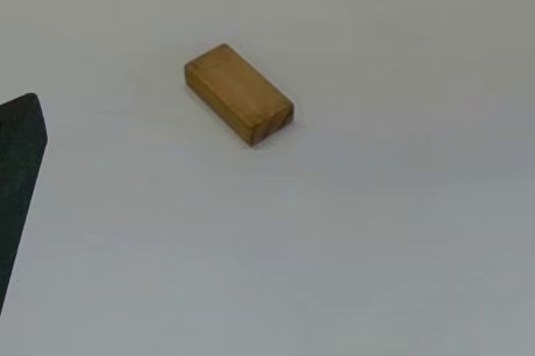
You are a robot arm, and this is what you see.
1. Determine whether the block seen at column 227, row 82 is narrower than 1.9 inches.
yes
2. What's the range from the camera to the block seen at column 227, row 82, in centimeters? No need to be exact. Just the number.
40
